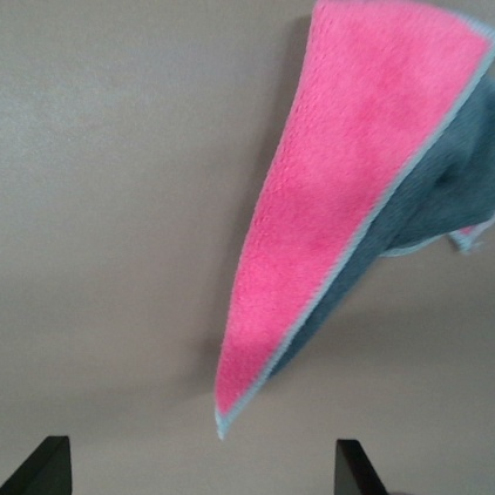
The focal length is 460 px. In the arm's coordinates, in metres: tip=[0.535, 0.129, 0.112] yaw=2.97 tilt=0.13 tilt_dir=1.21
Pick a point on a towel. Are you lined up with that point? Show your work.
Towel: pixel (352, 198)
Spot straight below the gripper: (220, 351)
Offset right in the picture ≈ 0.069 m
Offset up in the picture ≈ 0.082 m
Picture right, in the arm's axes = (cos(yaw), sin(yaw)) = (cos(2.97), sin(2.97)) = (-0.985, 0.171)
Picture up, in the arm's axes = (-sin(yaw), cos(yaw)) = (-0.171, -0.985)
Move = offset right · picture right + offset up · picture up = 0.069 · (-0.985, 0.171) + 0.082 · (-0.171, -0.985) = (-0.082, -0.069) m
Target = tip + move = (0.535, 0.129) + (-0.082, -0.069) = (0.453, 0.060) m
Distance to move = √((-0.082)² + (-0.069)²) = 0.107 m
Lined up (within 0.02 m)? 0.107 ≥ 0.02, so no
